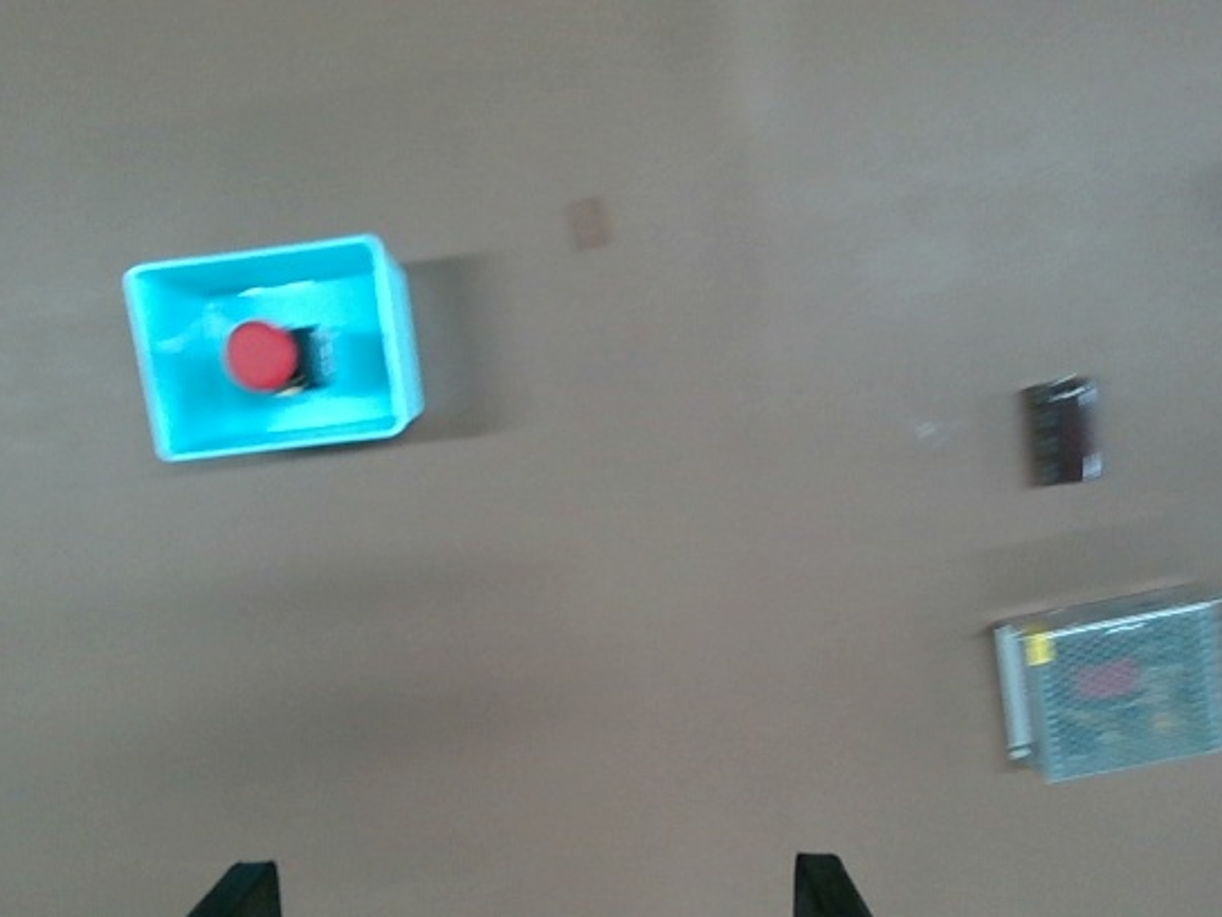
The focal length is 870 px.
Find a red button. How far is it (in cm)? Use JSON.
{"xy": [259, 347], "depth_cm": 47.5}
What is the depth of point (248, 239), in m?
0.541
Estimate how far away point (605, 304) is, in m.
0.540
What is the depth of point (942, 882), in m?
0.602
